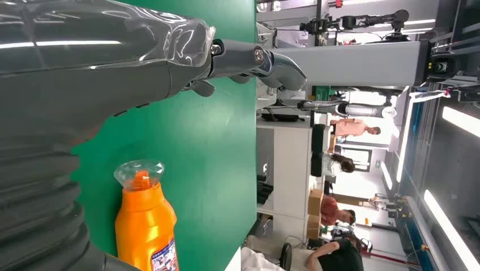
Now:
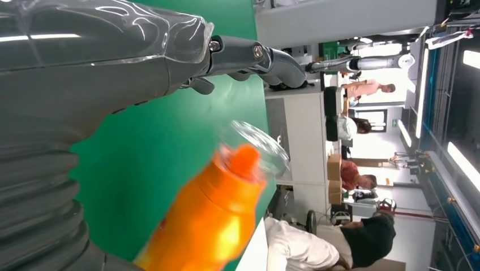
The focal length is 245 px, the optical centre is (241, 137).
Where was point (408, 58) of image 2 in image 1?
[390, 110]
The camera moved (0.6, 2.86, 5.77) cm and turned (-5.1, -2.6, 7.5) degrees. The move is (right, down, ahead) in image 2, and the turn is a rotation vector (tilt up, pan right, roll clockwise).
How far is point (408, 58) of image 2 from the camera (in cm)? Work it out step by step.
Same point in image 1: (390, 110)
Lens distortion: small
Corrected for the turn = (390, 110) rotated by (5.1, 2.6, -7.5) degrees = (402, 66)
Disparity in y = 66 - 58 = 8 px, too small to triangulate
Depth: about 137.7 cm
